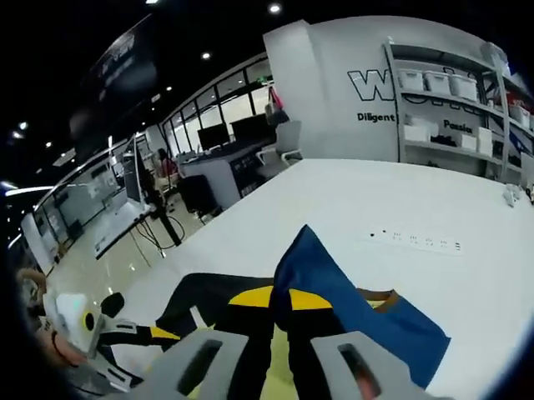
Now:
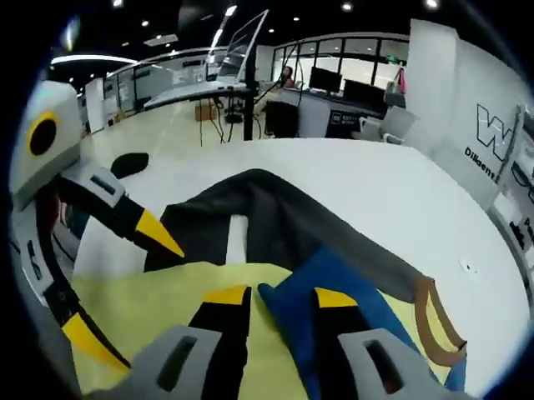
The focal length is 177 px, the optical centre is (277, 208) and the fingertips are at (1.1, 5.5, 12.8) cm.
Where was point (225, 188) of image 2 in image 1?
[178, 295]
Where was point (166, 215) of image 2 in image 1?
[158, 325]
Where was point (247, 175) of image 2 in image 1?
[185, 282]
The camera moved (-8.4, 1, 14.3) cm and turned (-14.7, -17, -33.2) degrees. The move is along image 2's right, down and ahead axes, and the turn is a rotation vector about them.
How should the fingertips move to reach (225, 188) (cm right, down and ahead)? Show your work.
Match in image 1: (178, 295)
Lens distortion: too large to triangulate
Depth ~ 21.7 cm
Right of the camera ~ -6.6 cm
Down from the camera ~ -2.5 cm
From the fingertips = (right, down, depth) - fingertips = (-6.6, -2.5, 21.7) - (1.1, 5.5, 12.8) = (-7.7, -8.0, 8.9) cm
Between the fingers? no
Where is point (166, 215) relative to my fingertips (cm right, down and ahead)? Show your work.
Match in image 1: (158, 325)
Lens distortion: too large to triangulate
Depth ~ 17.7 cm
Right of the camera ~ -12.9 cm
Down from the camera ~ 0.8 cm
From the fingertips = (right, down, depth) - fingertips = (-12.9, 0.8, 17.7) - (1.1, 5.5, 12.8) = (-14.0, -4.7, 4.9) cm
Between the fingers? no
